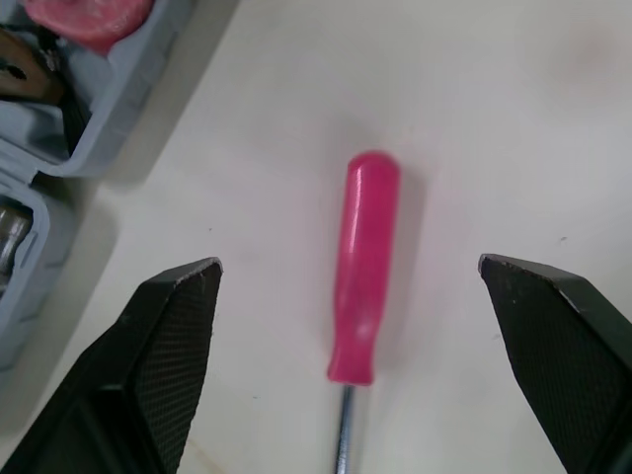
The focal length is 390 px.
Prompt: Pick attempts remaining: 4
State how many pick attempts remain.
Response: There are 4 pick attempts remaining.

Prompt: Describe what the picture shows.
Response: A screwdriver with a pink handle lies on a pale surface between two black gripper fingers, with part of a grey-blue plastic case holding assorted items at the left.

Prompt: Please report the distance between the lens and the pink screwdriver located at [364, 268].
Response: 14.6 centimetres

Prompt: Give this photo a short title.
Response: Pink screwdriver between gripper fingers

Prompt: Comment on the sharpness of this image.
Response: The image is somewhat soft and slightly blurry.

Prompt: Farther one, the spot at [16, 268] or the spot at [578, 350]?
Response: The spot at [16, 268]

